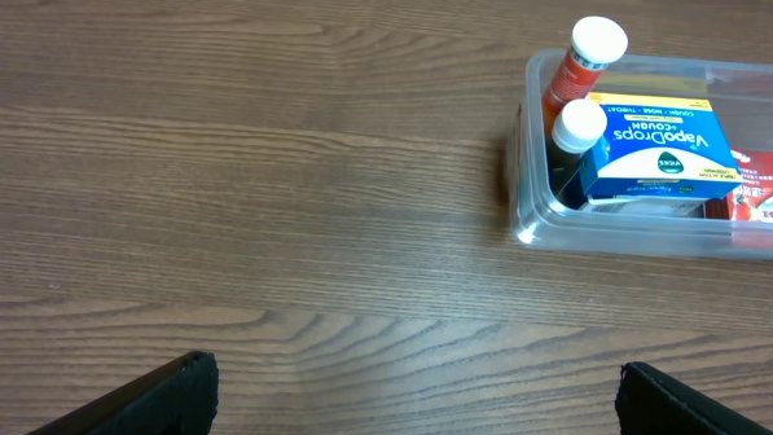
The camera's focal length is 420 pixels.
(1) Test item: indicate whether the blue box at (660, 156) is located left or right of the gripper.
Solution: right
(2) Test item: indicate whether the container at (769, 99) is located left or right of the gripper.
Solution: right
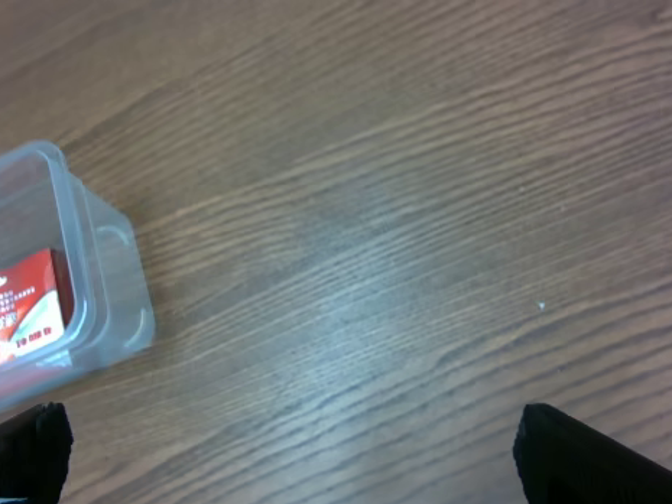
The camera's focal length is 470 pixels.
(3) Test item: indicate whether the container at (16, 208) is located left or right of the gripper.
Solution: left
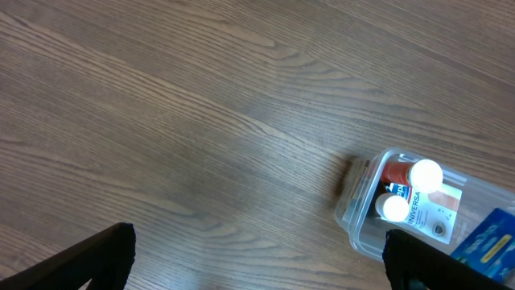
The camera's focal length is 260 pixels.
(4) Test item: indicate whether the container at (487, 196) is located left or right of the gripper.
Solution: right
